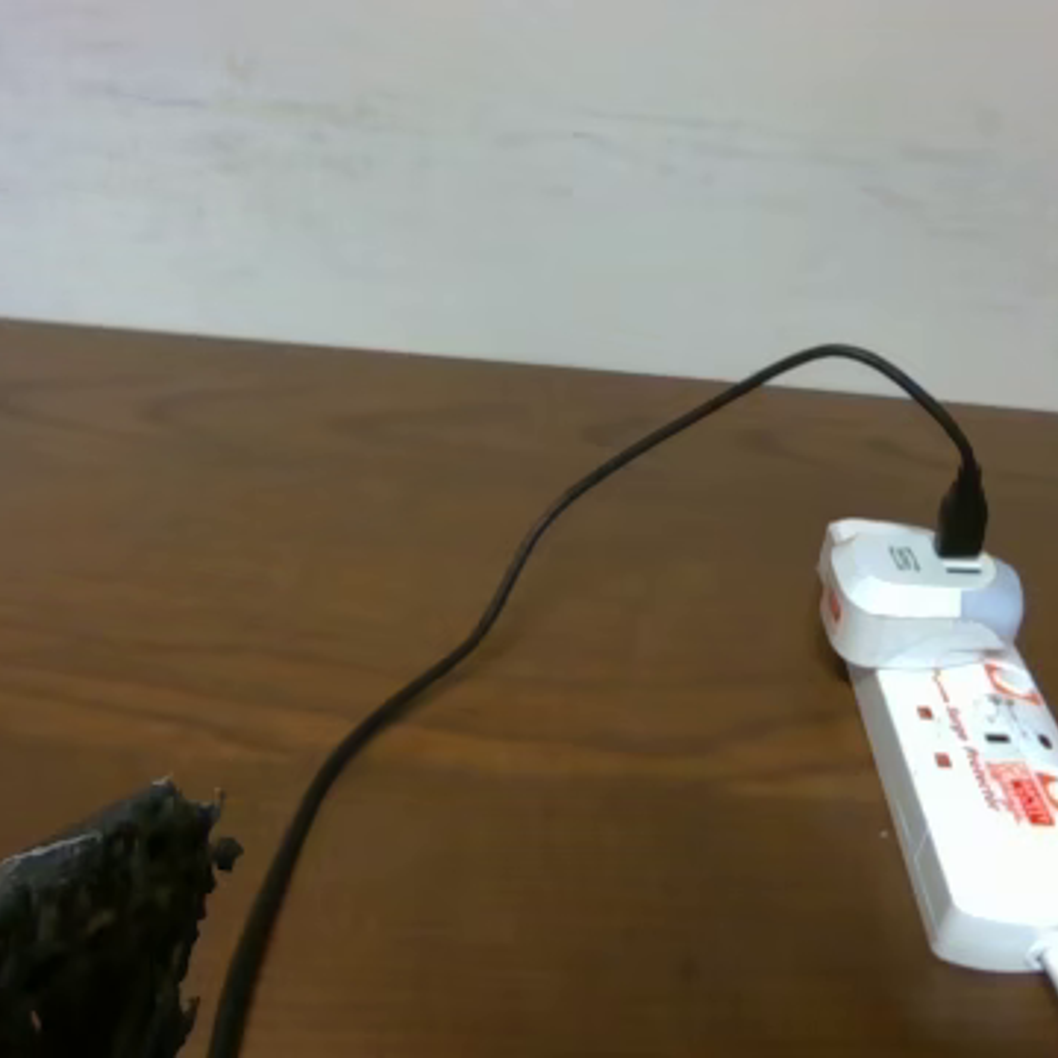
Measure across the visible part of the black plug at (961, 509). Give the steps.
Physical span ≈ 3.4 cm
Opposite edges: (961, 468), (961, 556)
Apparent span = 556 − 468 = 88 px
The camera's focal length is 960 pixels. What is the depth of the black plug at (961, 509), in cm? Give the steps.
Depth = focal length × physical span ÷ apparent span = 960 × 3.4 ÷ 88 = 37.1 cm
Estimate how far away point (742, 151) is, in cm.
55.7
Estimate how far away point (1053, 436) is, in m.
0.607
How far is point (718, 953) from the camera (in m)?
0.268
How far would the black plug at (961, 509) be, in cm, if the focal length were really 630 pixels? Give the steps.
Depth = focal length × physical span ÷ apparent span = 630 × 3.4 ÷ 88 = 24.3 cm
